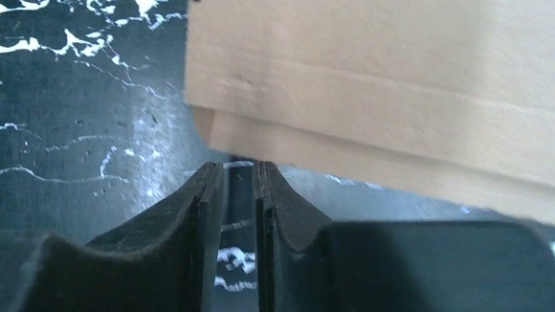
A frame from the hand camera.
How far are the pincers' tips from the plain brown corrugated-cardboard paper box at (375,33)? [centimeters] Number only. 7.2
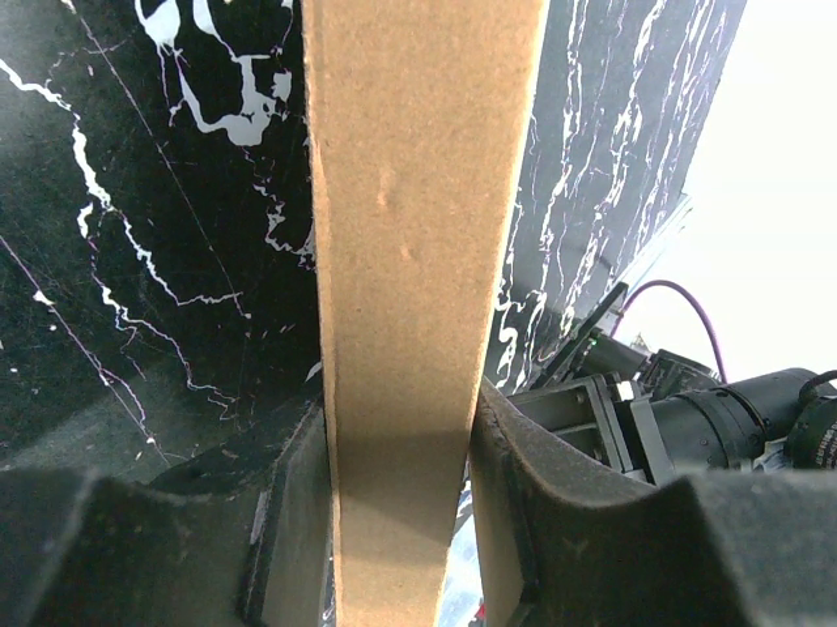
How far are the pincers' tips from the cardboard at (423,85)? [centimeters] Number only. 9.4
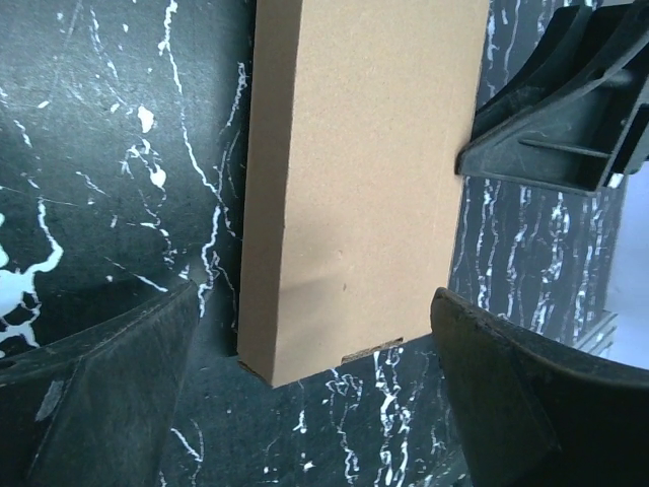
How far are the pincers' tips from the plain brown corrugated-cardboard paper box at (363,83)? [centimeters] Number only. 9.2
